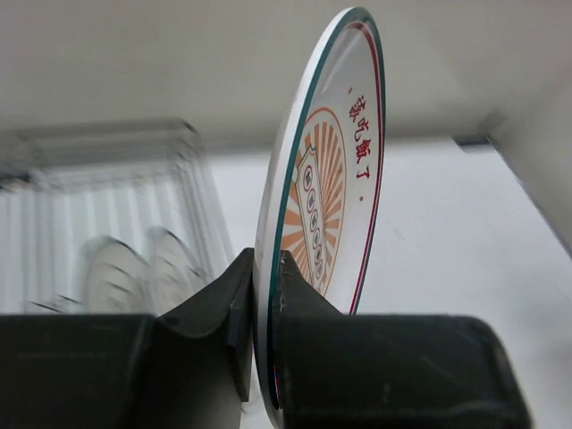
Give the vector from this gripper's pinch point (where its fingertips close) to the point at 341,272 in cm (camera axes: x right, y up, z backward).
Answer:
(4.8, -2.0, -8.9)

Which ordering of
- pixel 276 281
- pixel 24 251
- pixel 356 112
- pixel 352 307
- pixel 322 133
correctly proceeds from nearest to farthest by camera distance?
pixel 276 281 < pixel 322 133 < pixel 356 112 < pixel 352 307 < pixel 24 251

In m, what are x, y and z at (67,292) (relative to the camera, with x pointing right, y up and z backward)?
(-0.294, -0.104, -0.482)

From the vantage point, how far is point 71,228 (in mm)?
528

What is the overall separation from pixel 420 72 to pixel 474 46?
99 mm

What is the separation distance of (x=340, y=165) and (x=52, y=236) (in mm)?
489

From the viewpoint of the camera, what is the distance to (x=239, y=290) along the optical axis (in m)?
0.10

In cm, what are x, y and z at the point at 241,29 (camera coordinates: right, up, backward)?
(-5.2, 26.0, -48.1)

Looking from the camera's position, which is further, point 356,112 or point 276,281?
point 356,112

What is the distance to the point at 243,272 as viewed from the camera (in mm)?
112

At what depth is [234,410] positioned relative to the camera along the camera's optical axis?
79 mm

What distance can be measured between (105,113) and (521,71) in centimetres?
80.0

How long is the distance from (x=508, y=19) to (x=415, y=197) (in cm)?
34.1

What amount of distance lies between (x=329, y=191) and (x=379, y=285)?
44.5 centimetres

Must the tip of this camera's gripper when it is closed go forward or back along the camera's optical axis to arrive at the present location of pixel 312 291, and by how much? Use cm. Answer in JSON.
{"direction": "back", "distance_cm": 5.3}

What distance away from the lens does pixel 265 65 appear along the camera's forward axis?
0.54 m

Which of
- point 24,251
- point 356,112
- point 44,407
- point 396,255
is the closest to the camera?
point 44,407

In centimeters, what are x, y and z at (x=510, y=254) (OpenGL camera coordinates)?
(46.7, -7.3, -70.1)

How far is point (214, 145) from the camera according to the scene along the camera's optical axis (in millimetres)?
659

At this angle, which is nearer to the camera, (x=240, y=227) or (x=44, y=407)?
(x=44, y=407)

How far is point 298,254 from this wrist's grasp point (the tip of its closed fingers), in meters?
0.03

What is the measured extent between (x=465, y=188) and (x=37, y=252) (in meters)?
0.81

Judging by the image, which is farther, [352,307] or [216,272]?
[216,272]

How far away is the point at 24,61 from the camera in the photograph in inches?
17.30

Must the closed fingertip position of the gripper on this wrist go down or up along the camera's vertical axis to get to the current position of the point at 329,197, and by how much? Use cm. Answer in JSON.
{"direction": "up", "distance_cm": 2.8}

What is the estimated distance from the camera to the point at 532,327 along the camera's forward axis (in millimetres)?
626

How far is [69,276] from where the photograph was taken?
1.615 feet
